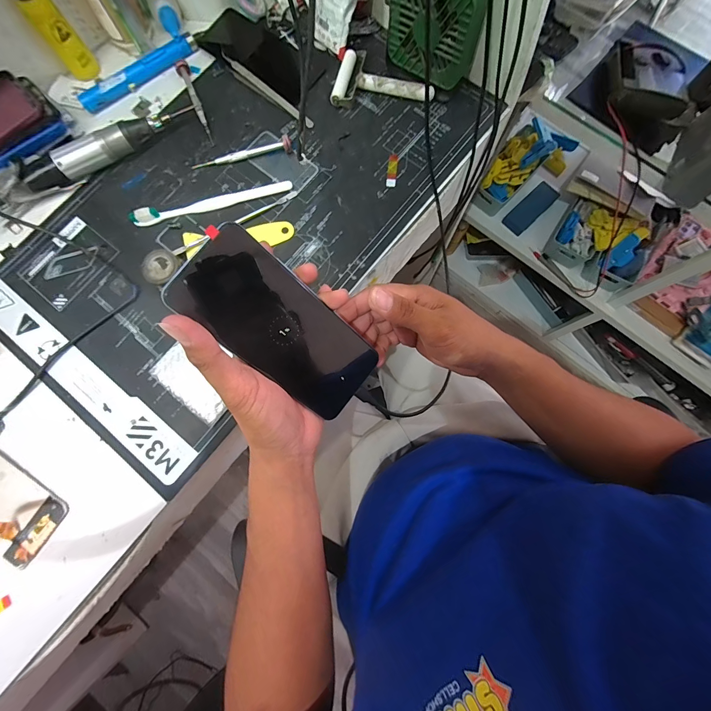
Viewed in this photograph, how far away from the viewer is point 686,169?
55.9 centimetres

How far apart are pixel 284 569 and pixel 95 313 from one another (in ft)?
1.116

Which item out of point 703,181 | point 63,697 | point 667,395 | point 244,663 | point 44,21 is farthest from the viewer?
point 667,395

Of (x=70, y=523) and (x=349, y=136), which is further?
(x=349, y=136)

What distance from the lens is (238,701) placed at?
9.97 inches

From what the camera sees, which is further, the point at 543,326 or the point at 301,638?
the point at 543,326

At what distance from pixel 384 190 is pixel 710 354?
3.094ft

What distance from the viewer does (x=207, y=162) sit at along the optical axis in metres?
0.408

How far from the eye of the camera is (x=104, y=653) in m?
0.859

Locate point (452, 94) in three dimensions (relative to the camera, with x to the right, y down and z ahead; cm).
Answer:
(12.4, -33.3, 42.3)

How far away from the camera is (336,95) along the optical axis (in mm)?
412

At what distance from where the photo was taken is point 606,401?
1.050 feet

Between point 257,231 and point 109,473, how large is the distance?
30.3 centimetres

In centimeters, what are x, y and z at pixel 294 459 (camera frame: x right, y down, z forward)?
(-4.8, 8.2, 26.0)

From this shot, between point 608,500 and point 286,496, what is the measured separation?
23.1 cm

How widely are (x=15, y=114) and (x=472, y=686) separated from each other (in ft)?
2.194

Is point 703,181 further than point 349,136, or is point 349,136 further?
point 703,181

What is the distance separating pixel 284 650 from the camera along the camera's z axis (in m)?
0.254

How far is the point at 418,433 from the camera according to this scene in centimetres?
46.0

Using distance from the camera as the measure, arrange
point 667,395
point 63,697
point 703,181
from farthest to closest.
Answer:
1. point 667,395
2. point 63,697
3. point 703,181

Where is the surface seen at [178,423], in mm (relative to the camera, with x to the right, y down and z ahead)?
(-186, 71, 347)

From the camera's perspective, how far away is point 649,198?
2.654 ft

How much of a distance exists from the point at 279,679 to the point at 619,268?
0.998 m
